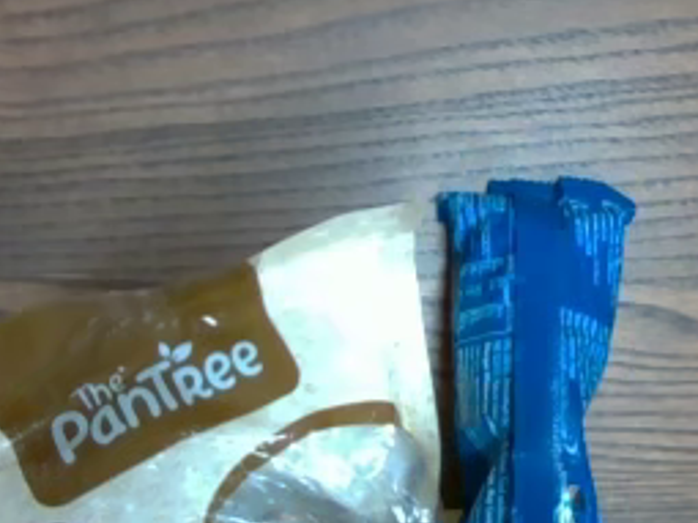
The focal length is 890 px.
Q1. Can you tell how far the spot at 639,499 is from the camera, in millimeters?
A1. Approximately 281 mm

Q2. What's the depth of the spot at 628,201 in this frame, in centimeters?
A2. Approximately 27.3 cm

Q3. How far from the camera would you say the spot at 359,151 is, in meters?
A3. Approximately 0.287 m

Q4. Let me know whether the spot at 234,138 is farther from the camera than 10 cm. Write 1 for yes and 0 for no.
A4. 1

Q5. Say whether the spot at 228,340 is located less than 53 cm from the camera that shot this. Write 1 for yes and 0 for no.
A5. 1

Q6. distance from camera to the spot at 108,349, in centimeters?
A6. Approximately 24.4 cm

